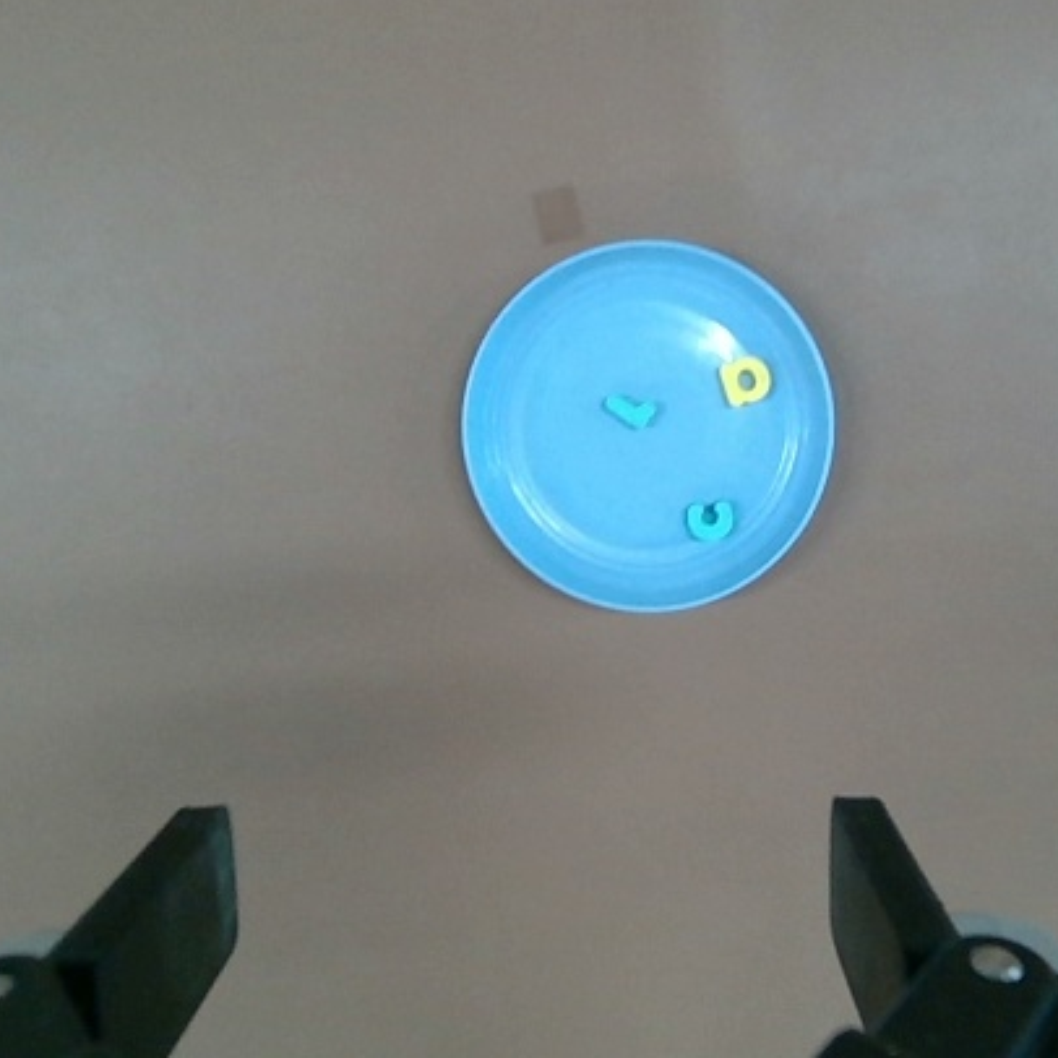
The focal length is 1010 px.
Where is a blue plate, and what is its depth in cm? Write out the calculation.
Position in the image: (650, 418)
Opposite edges: (647, 241), (647, 611)
Size in the image = 611 - 241 = 370 px
Real size ≈ 19.8 cm
Depth = focal length × real size / size in the image = 1010 × 19.8 / 370 = 54.0 cm
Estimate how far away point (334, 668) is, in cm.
57.9
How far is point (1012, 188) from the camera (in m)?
0.544
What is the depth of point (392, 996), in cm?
59.3
